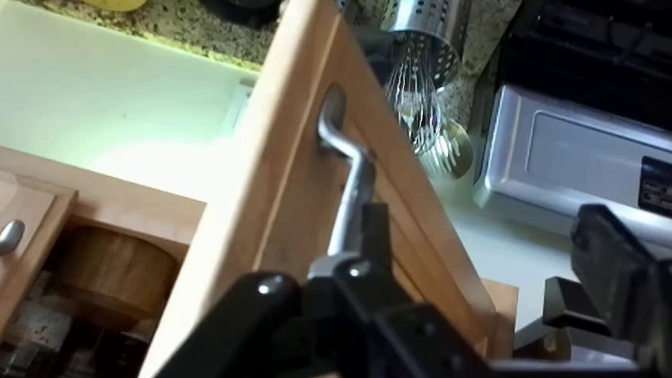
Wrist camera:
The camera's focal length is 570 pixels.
Can you tell how far the spot at 456,61 is from the camera? Use inches. Roughly is fine. Answer: 29
Estimate the distance that separates the spot at 515,303 and the spot at 456,61. Use inches. Roughly is fine. Answer: 14
Guess how far the spot at 515,303 is from the lens. Use inches. Roughly is fine. Answer: 20
